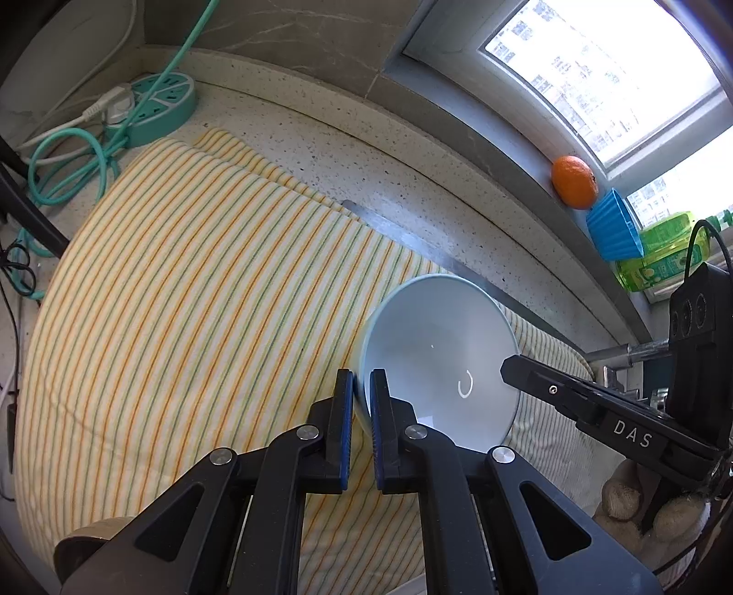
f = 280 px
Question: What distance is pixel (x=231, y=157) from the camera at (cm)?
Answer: It's 21.7 centimetres away.

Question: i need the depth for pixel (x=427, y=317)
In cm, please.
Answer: The depth is 16.0 centimetres.

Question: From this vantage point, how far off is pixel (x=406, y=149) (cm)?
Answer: Around 28.4 centimetres.

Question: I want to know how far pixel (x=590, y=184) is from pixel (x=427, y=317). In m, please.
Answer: Roughly 0.302 metres.

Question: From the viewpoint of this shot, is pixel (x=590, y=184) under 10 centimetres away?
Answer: no

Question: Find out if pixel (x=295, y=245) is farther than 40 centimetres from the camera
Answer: no

